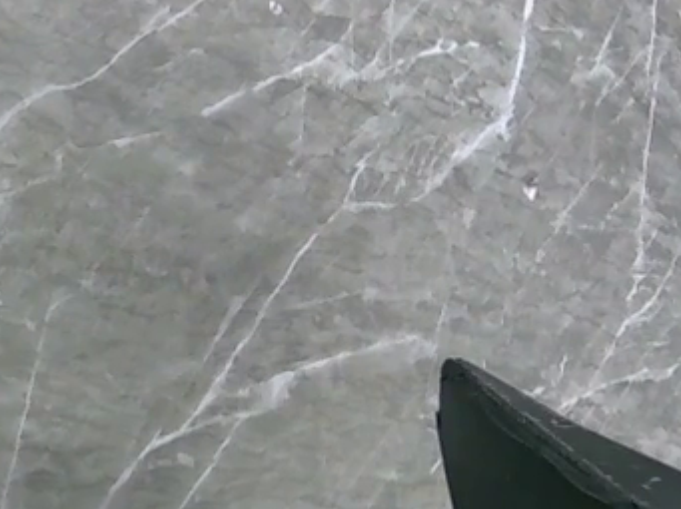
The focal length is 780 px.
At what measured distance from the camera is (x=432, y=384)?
410 millimetres

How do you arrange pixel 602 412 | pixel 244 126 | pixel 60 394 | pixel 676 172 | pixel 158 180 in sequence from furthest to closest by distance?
1. pixel 676 172
2. pixel 602 412
3. pixel 244 126
4. pixel 158 180
5. pixel 60 394

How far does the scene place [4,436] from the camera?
0.30m

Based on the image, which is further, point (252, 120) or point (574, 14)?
point (574, 14)

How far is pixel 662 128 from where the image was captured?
1.681ft

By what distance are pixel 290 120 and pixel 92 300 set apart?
12.8cm

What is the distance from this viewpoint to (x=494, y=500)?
12.1cm

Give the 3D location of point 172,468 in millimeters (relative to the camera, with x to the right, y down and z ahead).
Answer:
(-74, 94, 335)

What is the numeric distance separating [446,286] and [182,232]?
0.15 meters

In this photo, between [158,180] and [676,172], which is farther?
[676,172]

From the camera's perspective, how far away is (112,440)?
32.2 centimetres

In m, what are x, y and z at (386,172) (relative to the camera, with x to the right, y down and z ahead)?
(0.022, -0.041, 0.403)

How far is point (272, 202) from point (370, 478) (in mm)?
144

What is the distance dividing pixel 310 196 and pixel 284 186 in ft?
0.05

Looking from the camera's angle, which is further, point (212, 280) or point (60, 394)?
point (212, 280)

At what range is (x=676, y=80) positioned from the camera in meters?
0.52

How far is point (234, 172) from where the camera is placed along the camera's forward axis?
360mm

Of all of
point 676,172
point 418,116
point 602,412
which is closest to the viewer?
point 418,116

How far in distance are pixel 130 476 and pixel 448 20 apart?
0.28m

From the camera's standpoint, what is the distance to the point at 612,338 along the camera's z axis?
1.572ft

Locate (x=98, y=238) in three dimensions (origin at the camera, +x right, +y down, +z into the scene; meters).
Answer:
(-0.103, -0.007, 0.325)

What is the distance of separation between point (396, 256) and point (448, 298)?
0.127 ft

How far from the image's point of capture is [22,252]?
0.31 meters
